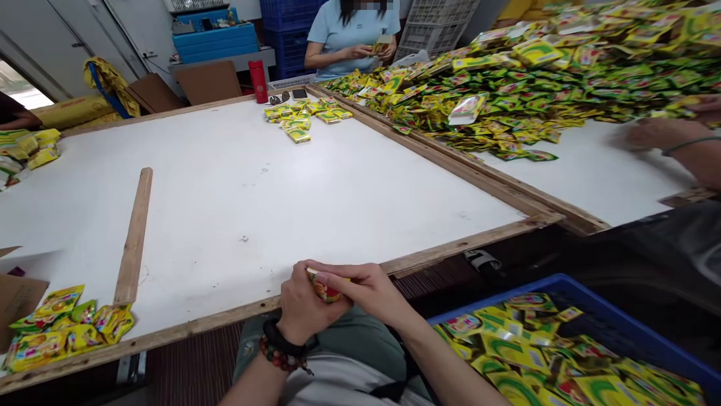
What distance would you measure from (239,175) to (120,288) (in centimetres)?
43.3

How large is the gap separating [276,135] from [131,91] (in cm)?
188.4

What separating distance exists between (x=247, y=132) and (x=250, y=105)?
317 mm

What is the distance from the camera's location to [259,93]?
84.9 cm

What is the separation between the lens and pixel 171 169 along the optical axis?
1.613ft

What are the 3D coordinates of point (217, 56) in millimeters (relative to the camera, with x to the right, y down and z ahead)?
(-1248, -1852, 1494)

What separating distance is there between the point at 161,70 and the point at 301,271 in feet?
9.216

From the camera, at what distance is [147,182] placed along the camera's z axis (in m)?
0.420

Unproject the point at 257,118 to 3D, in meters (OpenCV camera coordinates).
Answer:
(-0.412, -0.482, 0.768)

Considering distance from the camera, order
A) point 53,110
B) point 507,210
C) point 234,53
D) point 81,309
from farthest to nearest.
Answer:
point 234,53
point 53,110
point 507,210
point 81,309

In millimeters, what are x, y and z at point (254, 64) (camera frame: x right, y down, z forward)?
(-419, -785, 741)

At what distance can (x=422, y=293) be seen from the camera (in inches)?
44.50

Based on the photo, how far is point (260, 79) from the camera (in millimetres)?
795

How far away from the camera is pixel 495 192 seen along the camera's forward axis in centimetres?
62.9

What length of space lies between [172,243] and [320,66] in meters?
1.358

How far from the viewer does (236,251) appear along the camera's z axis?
0.375 m

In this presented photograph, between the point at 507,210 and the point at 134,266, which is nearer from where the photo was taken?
the point at 134,266

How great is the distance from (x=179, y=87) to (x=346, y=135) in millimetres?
2447

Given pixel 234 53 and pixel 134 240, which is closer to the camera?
pixel 134 240

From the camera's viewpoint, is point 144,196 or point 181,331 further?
point 144,196

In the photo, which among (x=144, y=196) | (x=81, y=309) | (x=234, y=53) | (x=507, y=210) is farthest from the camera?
(x=234, y=53)

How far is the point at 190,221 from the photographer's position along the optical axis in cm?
38.8

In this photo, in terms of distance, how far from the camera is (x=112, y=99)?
0.965m
